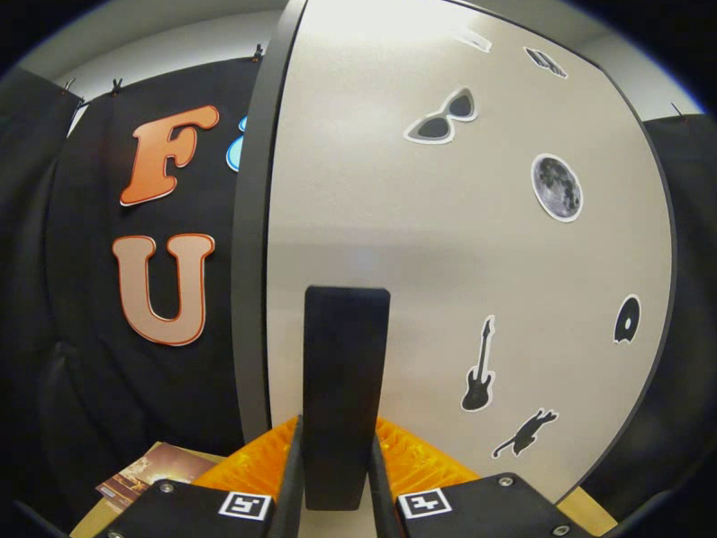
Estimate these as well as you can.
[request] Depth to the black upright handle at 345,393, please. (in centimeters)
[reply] 9.8 centimeters
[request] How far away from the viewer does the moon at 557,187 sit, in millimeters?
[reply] 133 millimeters
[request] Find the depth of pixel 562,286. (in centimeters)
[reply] 13.5 centimeters
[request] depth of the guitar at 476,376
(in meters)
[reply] 0.134 meters
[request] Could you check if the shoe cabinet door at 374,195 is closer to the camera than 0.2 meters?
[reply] yes
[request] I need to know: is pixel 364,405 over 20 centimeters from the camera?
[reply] no
